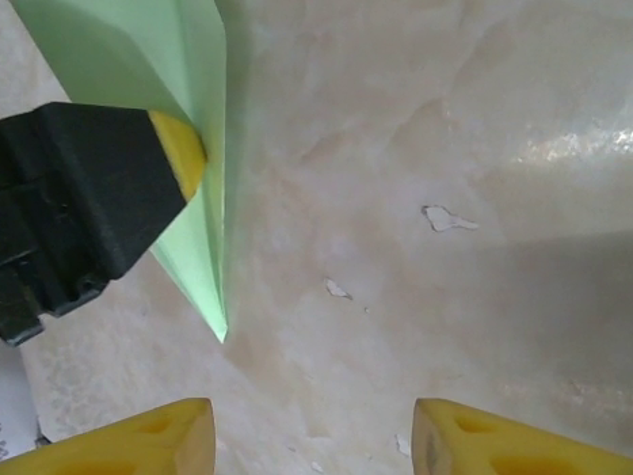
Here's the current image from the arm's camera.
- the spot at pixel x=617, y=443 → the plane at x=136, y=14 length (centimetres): 20.7
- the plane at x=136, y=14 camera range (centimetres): 20.2
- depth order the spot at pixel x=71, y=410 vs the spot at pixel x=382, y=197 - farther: spot at pixel x=71, y=410
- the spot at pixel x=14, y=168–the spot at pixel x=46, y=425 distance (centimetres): 57.9
